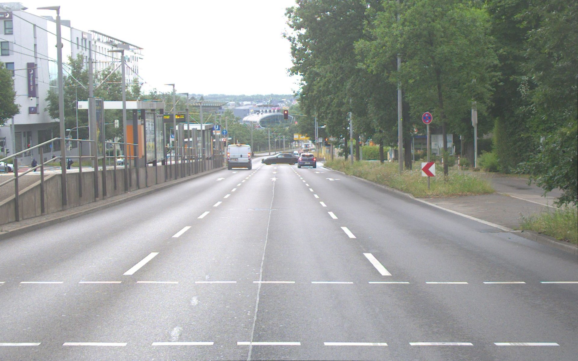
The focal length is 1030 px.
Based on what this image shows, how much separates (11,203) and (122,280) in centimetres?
889

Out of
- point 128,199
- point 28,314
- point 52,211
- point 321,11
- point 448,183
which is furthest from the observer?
point 321,11

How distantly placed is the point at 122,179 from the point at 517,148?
2597cm

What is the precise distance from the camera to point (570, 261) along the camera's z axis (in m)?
15.2

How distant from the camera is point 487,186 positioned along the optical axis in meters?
37.4

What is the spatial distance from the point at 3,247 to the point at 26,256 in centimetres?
176

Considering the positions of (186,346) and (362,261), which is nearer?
(186,346)

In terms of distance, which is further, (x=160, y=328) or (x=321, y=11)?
(x=321, y=11)

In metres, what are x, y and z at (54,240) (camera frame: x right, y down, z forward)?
(-4.17, 1.13, 18.54)

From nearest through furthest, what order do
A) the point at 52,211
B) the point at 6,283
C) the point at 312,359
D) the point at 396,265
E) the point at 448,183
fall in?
the point at 312,359 < the point at 6,283 < the point at 396,265 < the point at 52,211 < the point at 448,183

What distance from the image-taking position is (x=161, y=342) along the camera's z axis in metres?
8.55

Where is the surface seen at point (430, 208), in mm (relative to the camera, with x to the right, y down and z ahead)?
(4112, 899, 29477)

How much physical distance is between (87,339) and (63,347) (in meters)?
0.33

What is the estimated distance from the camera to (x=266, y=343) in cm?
859

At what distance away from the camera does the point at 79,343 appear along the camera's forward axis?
339 inches

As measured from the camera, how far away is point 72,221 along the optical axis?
23.4m

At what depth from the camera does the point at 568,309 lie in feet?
34.9

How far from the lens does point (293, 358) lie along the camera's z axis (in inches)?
310

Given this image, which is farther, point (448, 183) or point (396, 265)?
point (448, 183)

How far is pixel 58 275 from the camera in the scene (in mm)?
13282

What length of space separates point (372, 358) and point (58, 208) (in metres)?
18.1

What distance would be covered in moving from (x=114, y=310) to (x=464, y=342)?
3630mm

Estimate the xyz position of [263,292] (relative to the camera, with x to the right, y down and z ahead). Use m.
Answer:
(-0.27, 1.31, 11.77)
